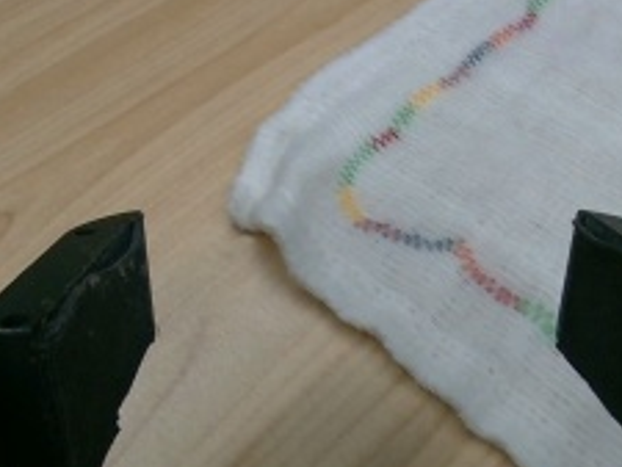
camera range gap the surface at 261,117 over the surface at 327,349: 0.04 meters
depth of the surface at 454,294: 0.15 meters
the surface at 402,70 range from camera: 0.19 meters
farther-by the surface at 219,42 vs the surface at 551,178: 0.03 meters
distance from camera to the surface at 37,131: 0.18 meters
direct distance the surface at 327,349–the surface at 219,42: 0.11 meters
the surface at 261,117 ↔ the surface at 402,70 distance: 0.05 meters
